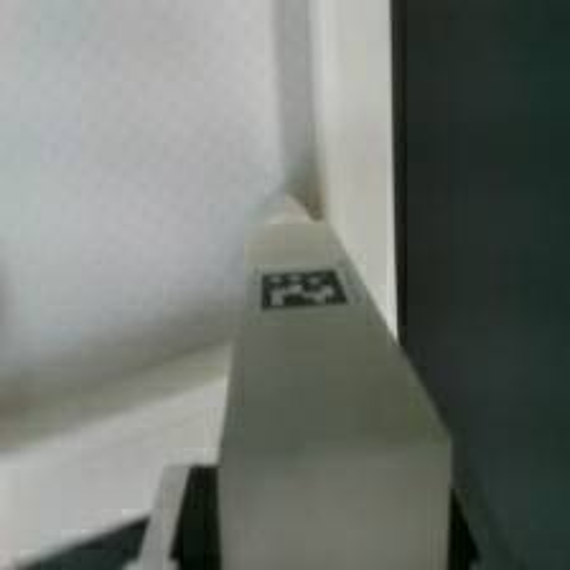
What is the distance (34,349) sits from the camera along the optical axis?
185 millimetres

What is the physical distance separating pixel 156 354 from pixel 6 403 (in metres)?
0.069

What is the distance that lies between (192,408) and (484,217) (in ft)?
0.502

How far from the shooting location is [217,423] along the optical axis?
6.88 inches

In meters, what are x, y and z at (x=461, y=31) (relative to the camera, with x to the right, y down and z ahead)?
(0.081, -0.066, 0.189)

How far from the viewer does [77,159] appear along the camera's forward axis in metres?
0.175

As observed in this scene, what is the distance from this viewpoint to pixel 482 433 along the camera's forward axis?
22.4cm

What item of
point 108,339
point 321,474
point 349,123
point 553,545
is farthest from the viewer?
point 553,545

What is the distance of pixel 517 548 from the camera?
23.9 cm

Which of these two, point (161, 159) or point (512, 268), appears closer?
point (161, 159)

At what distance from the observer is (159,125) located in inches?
6.97

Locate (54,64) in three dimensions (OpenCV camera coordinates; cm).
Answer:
(-9.8, -5.1, 16.8)

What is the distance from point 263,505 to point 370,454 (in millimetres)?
17

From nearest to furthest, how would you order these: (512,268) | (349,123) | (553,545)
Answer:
(349,123) < (512,268) < (553,545)

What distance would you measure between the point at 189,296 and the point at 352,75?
0.093 m

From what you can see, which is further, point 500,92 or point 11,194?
point 500,92

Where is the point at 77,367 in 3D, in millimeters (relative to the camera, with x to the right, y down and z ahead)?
(-99, 23, 189)

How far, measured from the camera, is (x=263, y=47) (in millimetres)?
177

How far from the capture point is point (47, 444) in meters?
0.176

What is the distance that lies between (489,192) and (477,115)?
0.076 ft

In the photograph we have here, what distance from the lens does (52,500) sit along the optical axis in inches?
6.72

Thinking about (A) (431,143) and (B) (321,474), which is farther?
(A) (431,143)
